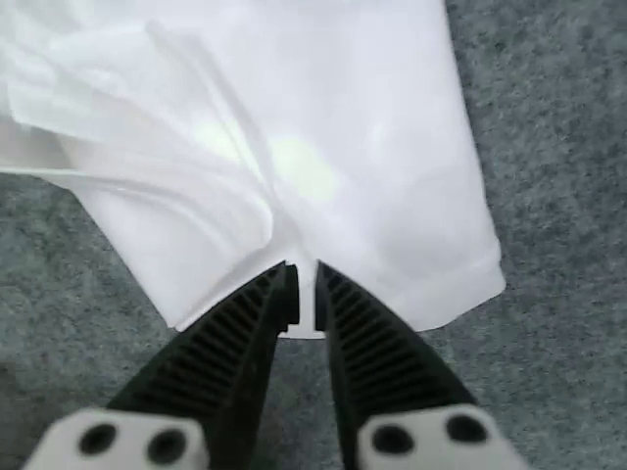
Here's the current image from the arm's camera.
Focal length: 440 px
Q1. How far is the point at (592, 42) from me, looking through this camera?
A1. 150 mm

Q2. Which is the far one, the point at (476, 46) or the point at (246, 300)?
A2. the point at (476, 46)

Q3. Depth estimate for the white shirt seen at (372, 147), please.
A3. 166 mm

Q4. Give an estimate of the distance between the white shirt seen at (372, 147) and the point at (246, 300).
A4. 82 mm

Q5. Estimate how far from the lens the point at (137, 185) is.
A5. 176 mm

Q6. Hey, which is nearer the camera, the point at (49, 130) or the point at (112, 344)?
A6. the point at (49, 130)

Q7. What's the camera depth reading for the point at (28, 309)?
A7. 215 mm

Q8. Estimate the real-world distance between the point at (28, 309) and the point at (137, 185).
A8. 96 mm

